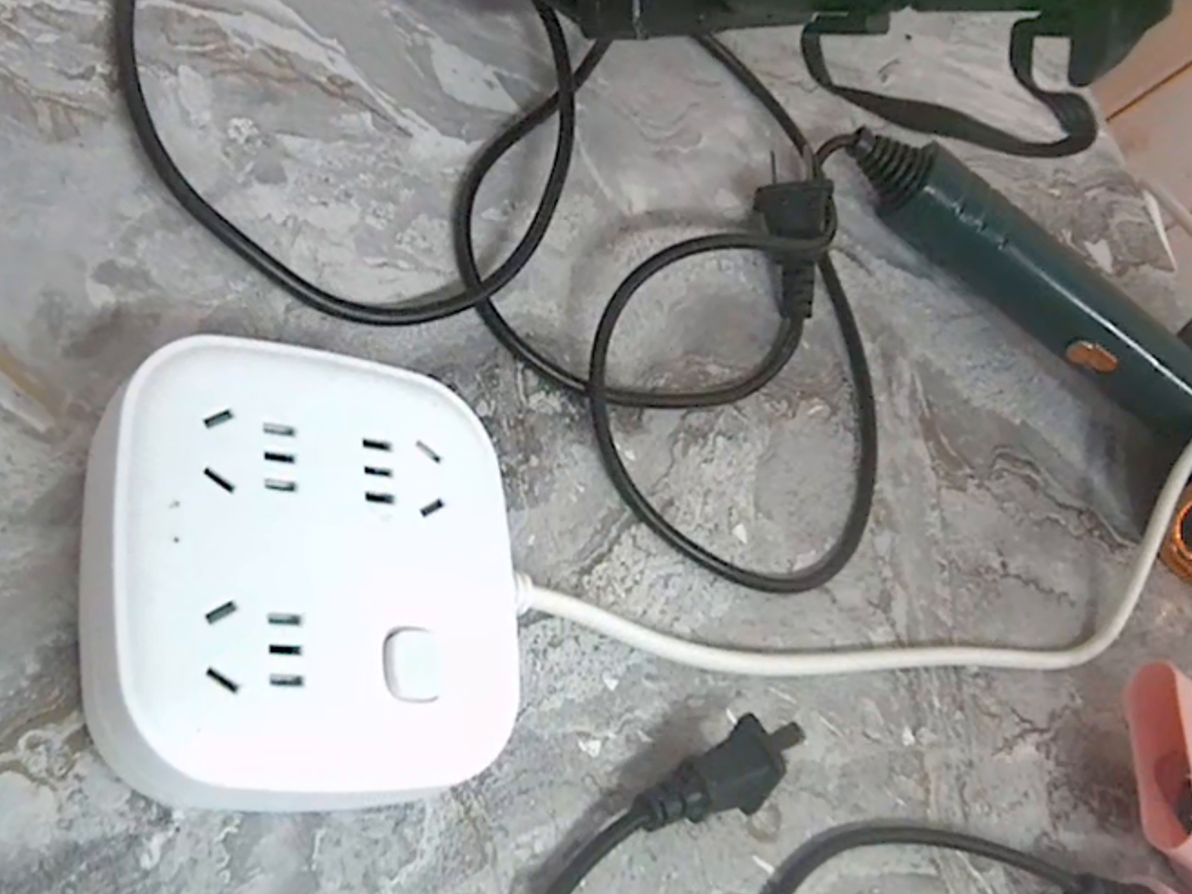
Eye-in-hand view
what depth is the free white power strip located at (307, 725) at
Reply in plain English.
The camera is 25.6 cm from the free white power strip located at (307, 725).
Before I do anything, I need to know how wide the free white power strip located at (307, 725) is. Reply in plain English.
Around 9.8 cm across.
